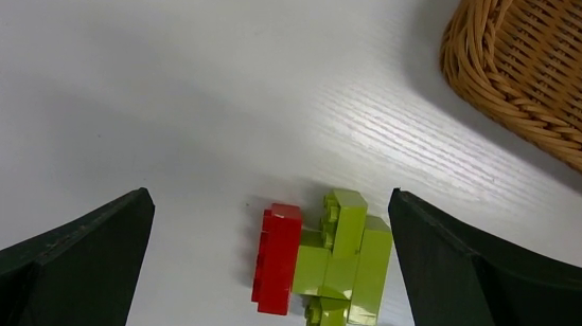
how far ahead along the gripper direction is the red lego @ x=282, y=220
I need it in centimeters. 4.6 cm
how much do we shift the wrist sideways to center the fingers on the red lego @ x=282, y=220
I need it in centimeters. right 0.4 cm
